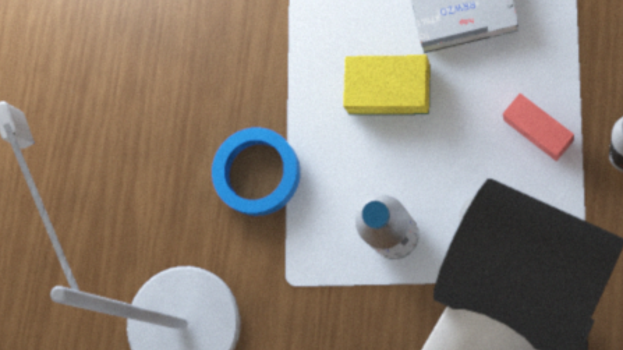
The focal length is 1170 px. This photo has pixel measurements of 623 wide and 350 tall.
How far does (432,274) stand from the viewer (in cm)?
140.9

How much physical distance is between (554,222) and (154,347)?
78.1 cm

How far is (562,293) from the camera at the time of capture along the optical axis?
75.3 cm

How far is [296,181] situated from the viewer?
1452mm

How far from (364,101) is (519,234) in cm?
67.9

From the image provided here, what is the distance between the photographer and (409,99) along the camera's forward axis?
1420 mm

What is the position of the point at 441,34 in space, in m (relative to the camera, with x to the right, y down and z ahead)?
(0.160, -0.174, 1.440)

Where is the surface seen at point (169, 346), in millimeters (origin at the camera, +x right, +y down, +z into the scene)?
(-172, 209, 1446)

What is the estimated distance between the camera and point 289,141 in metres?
1.480

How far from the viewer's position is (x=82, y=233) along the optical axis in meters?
1.513

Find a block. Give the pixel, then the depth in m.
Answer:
[538, 127], 1.381 m

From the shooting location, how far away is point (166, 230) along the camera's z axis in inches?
58.71

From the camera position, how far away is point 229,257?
146.7 centimetres

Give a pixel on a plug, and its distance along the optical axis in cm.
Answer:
(14, 122), 119.9 cm
